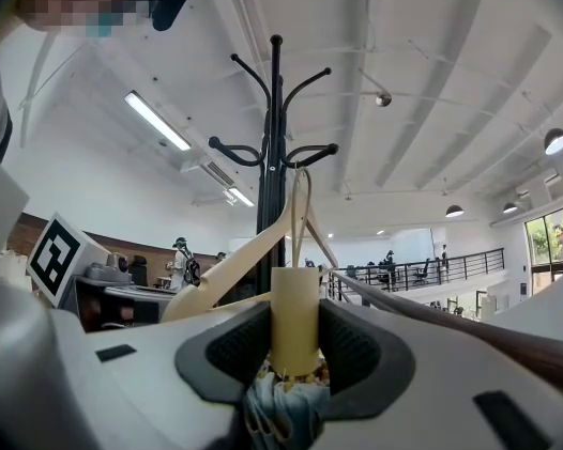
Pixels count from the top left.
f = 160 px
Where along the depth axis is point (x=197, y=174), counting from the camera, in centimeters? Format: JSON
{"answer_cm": 354.2}
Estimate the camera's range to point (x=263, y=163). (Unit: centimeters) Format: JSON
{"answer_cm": 33.2}
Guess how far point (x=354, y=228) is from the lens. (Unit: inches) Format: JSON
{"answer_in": 187.8}
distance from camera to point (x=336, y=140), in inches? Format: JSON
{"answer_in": 118.3}
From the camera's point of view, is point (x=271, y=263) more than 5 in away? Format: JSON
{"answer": true}
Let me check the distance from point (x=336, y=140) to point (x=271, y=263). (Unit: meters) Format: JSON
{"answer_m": 3.482}
